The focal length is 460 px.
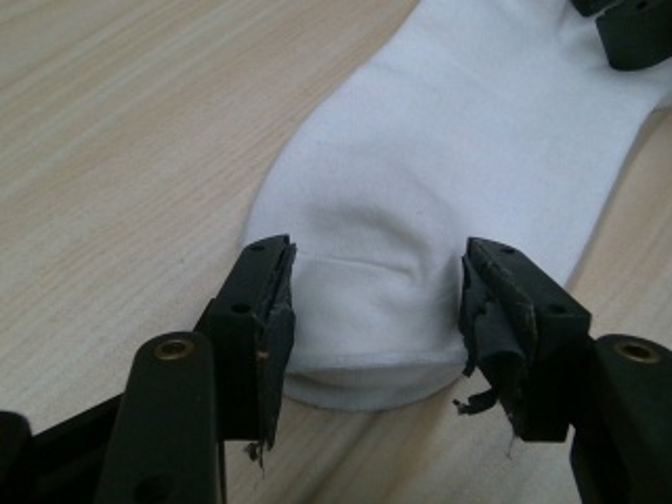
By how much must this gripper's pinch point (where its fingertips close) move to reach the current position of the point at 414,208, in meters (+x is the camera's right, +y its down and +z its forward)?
(0.007, -0.017, -0.009)

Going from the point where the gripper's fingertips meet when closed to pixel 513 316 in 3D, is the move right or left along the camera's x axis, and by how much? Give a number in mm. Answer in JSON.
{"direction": "right", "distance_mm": 19}

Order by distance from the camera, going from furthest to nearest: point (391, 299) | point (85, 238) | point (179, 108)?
point (179, 108) → point (85, 238) → point (391, 299)

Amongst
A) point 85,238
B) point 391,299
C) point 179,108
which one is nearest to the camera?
point 391,299

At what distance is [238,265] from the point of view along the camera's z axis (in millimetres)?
84

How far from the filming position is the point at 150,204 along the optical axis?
0.412 ft

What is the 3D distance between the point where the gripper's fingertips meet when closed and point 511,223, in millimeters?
37

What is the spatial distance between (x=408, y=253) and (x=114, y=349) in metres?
0.073

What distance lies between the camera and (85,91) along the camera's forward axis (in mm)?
142

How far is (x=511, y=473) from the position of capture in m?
0.101

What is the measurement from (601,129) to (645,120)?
1.9cm

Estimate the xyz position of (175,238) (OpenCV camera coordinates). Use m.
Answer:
(-0.043, -0.004, 0.122)

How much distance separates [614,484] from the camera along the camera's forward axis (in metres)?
0.058

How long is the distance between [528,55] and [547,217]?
0.231 feet

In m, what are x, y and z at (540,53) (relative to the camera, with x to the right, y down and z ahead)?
(0.071, -0.069, 0.157)

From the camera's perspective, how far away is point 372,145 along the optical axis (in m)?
0.119

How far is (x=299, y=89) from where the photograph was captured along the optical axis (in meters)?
0.148

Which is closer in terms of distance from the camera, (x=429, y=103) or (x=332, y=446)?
(x=332, y=446)

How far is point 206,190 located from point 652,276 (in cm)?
12.7

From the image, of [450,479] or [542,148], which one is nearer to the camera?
[450,479]

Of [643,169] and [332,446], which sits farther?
[643,169]

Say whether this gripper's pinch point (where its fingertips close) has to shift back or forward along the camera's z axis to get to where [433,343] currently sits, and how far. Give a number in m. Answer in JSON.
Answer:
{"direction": "back", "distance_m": 0.021}

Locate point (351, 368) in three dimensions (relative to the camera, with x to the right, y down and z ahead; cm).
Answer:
(0.3, 2.3, 9.0)

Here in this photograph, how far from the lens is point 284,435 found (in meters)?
0.102

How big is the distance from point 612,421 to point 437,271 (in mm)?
47

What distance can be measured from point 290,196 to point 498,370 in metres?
0.059

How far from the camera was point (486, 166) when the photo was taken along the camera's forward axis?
0.411 feet
